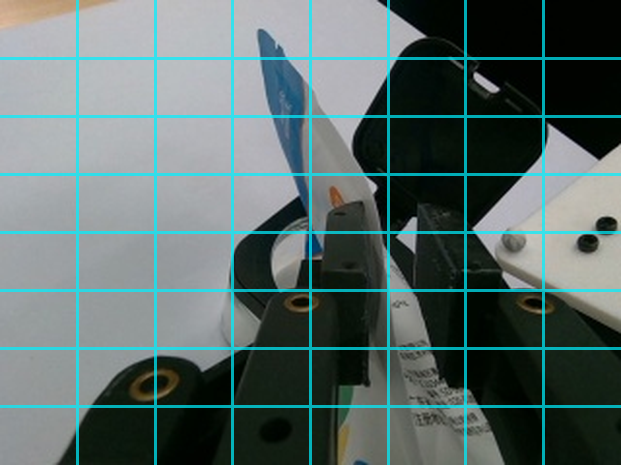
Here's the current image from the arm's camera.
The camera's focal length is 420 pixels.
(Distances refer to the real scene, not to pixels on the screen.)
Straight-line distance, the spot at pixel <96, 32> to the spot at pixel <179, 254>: 0.216 metres.
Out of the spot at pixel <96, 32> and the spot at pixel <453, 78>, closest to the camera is the spot at pixel <453, 78>.
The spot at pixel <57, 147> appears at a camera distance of 0.284 metres.
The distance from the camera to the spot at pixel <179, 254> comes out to 0.264 metres.
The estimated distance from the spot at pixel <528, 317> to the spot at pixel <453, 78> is 0.130 metres.
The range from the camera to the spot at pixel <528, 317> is 0.068 metres.
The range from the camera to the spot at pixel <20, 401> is 0.205 metres.
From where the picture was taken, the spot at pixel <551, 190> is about 0.388 metres away.
